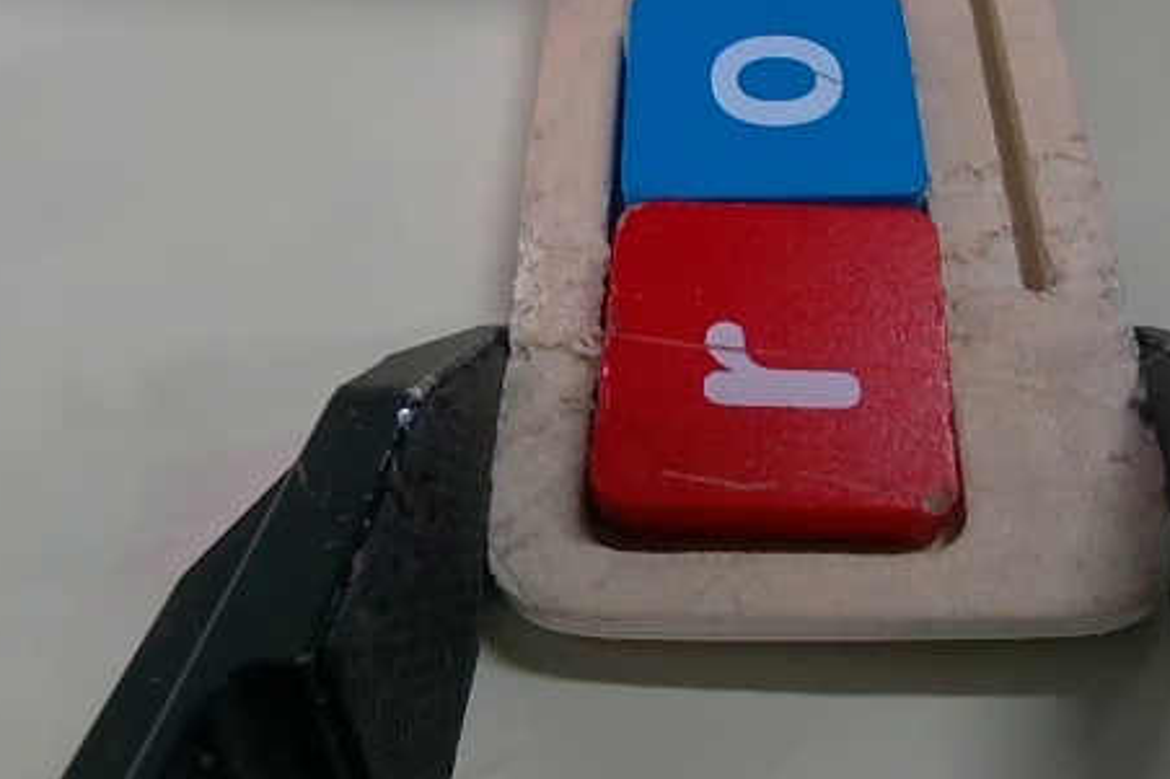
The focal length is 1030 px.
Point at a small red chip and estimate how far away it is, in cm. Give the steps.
Position in the image: (772, 389)
Edge pixels: (604, 368), (949, 379)
Apparent size = sqrt((949 - 604)^2 + (379 - 368)^2) = 345 px
True size ≈ 3.0 cm
Distance from the camera = focal length * true size / apparent size = 1030 * 3.0 / 345 = 9.0 cm
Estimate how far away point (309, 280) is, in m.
0.103
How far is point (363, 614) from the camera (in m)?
0.068
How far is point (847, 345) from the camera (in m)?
0.092
